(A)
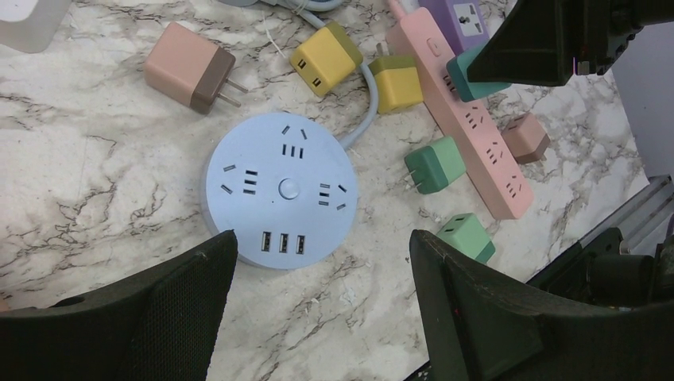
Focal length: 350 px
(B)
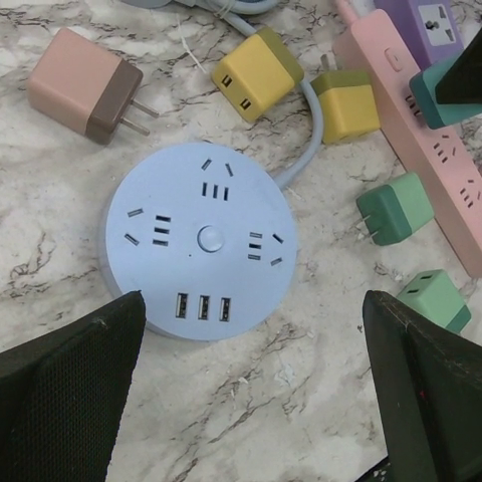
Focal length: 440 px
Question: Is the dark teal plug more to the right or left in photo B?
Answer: Right.

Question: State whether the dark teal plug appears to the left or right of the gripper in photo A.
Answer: Right.

